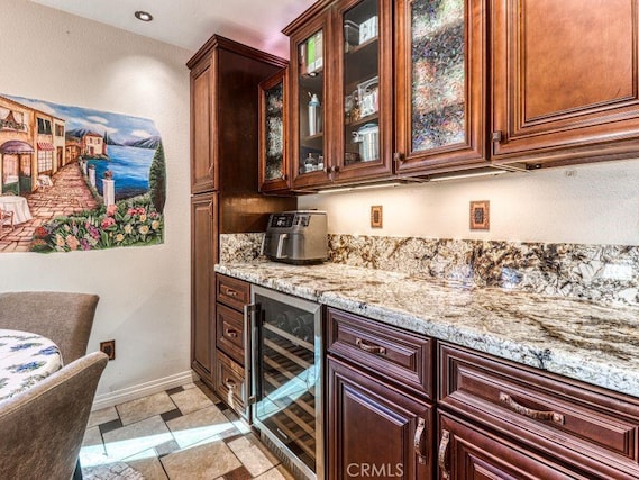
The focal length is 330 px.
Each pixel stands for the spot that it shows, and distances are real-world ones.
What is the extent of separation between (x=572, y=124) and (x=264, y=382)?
174 cm

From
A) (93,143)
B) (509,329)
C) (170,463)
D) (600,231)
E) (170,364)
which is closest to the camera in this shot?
(509,329)

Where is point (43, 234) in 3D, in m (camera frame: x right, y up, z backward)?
(-1.66, 0.03, -1.91)

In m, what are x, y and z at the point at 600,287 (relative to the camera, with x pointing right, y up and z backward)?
(0.98, -0.17, -1.21)

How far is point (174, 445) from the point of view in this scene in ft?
5.86

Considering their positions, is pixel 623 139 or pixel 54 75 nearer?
pixel 623 139

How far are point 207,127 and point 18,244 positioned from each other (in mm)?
1329

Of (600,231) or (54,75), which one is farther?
(54,75)

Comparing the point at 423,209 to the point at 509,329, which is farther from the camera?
the point at 423,209

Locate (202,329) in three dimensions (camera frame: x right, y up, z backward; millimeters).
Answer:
(-850, -650, -2357)

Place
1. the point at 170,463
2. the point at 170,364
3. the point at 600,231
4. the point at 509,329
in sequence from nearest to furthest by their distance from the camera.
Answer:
the point at 509,329 → the point at 600,231 → the point at 170,463 → the point at 170,364

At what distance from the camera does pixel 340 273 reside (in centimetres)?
181

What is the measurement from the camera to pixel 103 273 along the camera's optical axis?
2129mm

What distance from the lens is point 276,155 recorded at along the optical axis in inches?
87.7

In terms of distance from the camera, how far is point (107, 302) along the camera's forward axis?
214 cm

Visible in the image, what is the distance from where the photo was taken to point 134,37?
2206 mm

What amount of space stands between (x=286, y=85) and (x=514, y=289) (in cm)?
167

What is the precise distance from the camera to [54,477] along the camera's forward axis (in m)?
0.69

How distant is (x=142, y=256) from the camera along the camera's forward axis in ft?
7.46

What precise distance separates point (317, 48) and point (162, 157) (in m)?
1.32

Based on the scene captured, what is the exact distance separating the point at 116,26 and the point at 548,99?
2515 millimetres

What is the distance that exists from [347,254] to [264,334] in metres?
0.72

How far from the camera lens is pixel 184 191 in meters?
2.46
